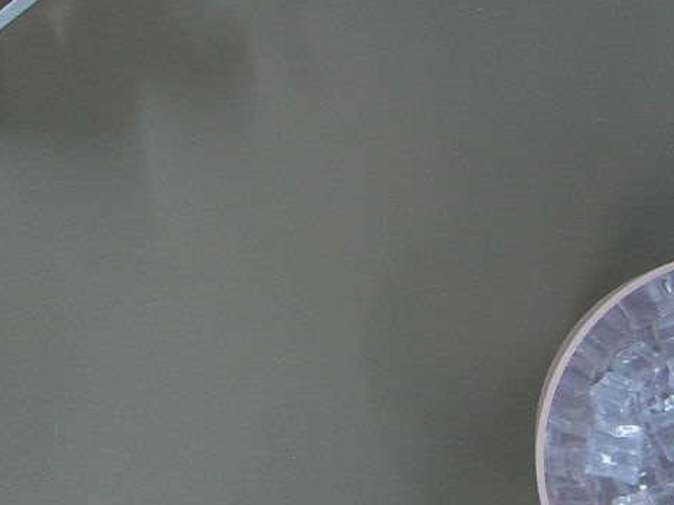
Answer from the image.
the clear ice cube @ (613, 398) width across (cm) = 2.3
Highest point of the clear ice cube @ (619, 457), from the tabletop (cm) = 6.6
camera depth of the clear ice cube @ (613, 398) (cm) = 34.1
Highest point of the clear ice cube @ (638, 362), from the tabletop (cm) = 6.7
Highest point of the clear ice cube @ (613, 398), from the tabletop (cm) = 6.6
